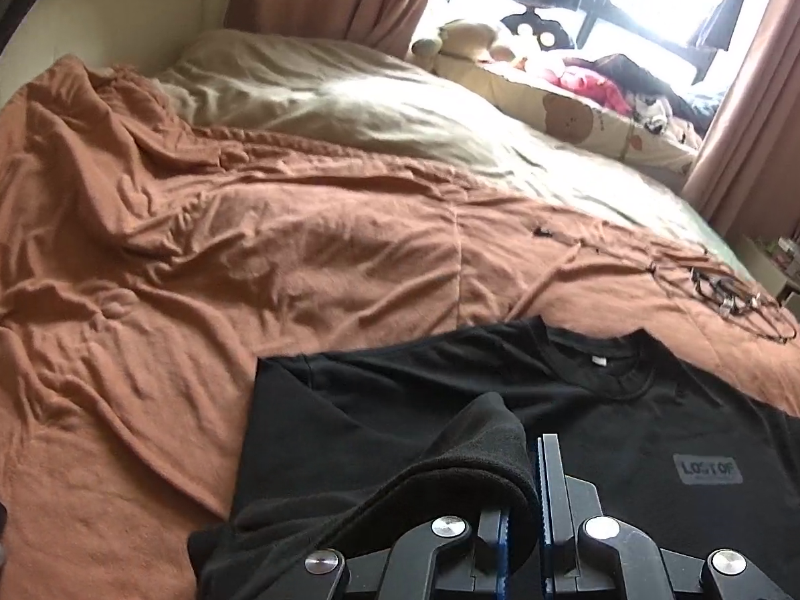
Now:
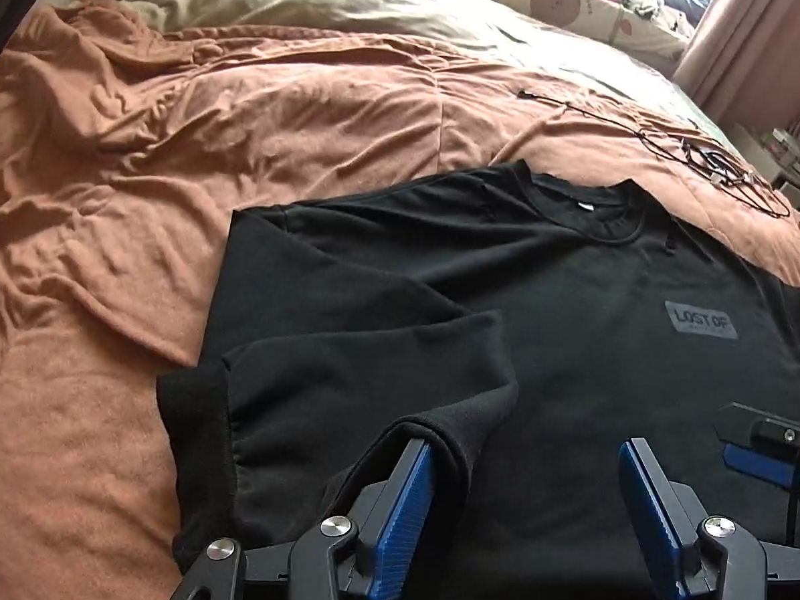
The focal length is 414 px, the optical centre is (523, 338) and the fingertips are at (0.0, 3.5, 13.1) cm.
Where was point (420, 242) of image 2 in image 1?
[440, 406]
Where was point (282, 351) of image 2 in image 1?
[314, 506]
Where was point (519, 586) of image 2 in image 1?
out of view
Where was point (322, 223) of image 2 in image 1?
[345, 381]
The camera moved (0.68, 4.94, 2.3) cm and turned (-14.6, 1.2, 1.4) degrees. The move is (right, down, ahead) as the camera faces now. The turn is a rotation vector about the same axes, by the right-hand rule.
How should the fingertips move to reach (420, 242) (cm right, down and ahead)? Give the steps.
Same point in image 1: (440, 406)
Lens distortion: too large to triangulate
Depth ≈ 32.5 cm
Right of the camera ≈ -8.4 cm
Down from the camera ≈ -7.9 cm
Offset = (right, down, depth) − fingertips = (-8.4, -7.9, 32.5) − (0.0, 3.5, 13.1) = (-8.4, -11.4, 19.4) cm
Would closing now pinch that exact spot? no
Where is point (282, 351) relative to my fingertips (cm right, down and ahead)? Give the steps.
Same point in image 1: (314, 506)
Lens distortion: too large to triangulate
Depth ≈ 20.2 cm
Right of the camera ≈ -13.4 cm
Down from the camera ≈ 0.7 cm
Offset = (right, down, depth) − fingertips = (-13.4, 0.7, 20.2) − (0.0, 3.5, 13.1) = (-13.4, -2.8, 7.1) cm
Would closing now pinch that exact spot? no
